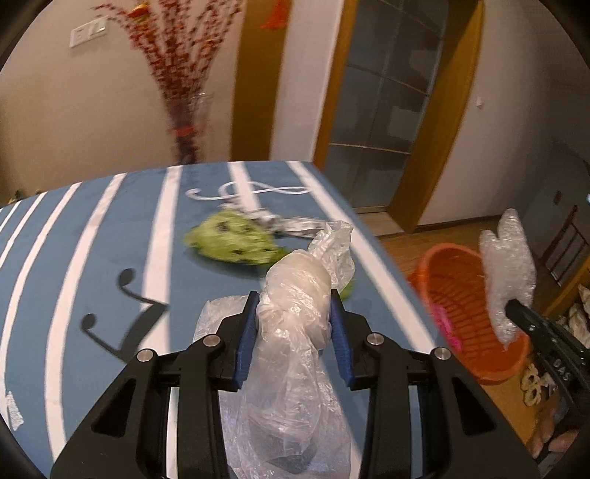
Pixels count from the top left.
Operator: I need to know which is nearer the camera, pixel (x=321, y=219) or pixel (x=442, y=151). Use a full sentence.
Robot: Of the two, pixel (x=321, y=219) and pixel (x=442, y=151), the one nearest the camera is pixel (x=321, y=219).
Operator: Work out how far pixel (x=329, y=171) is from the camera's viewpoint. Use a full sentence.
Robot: The range from the camera to pixel (x=329, y=171) is 1415 mm.
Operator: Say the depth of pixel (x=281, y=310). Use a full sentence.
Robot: Looking through the camera, pixel (x=281, y=310) is about 103 mm away.
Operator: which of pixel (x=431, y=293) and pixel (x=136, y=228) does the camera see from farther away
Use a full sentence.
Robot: Checking pixel (x=431, y=293) against pixel (x=136, y=228), the farther from the camera turns out to be pixel (x=431, y=293).
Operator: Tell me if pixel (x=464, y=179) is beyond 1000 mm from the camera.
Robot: Yes
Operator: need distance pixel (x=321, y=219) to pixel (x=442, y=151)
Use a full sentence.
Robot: The distance of pixel (x=321, y=219) from pixel (x=442, y=151) is about 1411 mm.
